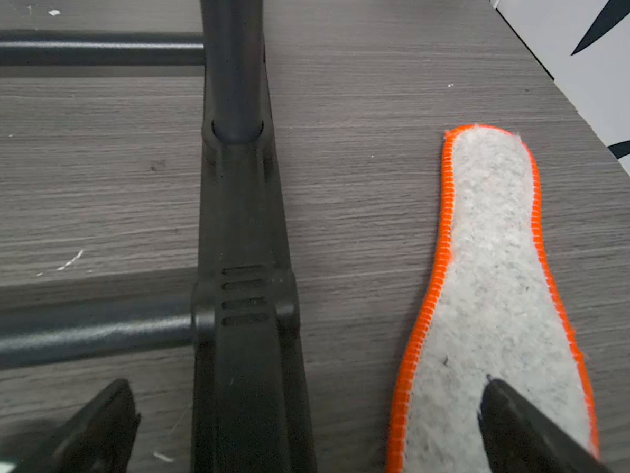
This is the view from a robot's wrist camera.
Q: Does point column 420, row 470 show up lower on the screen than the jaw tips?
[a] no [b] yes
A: [b]
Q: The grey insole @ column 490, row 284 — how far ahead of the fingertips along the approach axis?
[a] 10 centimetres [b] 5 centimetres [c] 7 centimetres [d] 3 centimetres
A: [c]
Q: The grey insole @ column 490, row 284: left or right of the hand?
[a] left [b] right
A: [b]
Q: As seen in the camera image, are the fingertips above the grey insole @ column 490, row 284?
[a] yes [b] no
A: [b]
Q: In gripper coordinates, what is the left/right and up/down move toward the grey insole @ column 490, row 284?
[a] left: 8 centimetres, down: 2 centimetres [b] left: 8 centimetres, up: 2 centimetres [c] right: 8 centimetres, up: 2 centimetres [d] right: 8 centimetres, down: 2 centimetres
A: [d]
